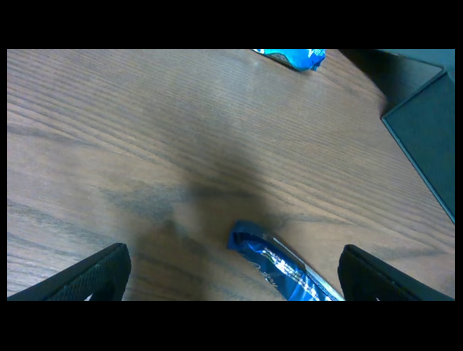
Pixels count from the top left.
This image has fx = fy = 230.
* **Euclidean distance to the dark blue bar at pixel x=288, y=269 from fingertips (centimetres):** 10
